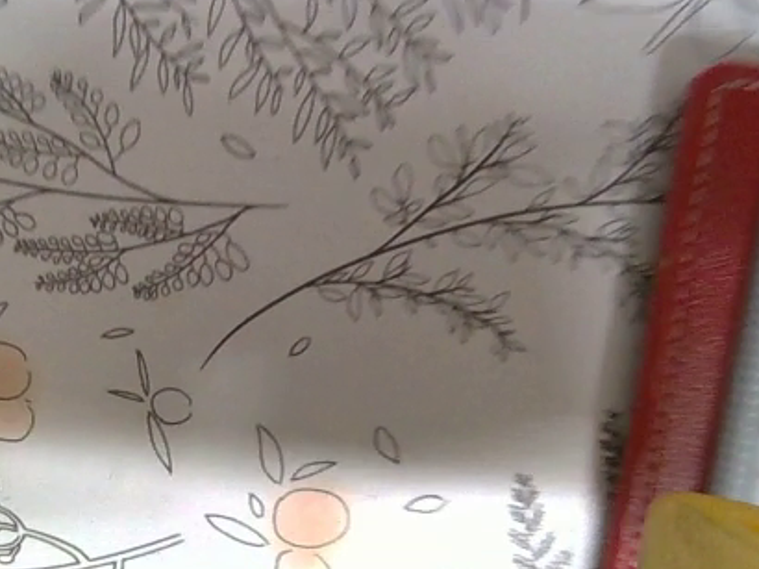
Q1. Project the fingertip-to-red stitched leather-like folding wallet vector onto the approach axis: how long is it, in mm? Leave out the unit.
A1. 38

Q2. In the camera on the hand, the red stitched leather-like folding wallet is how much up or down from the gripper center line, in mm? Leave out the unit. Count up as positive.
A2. 45

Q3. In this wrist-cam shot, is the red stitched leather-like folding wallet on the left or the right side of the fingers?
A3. right

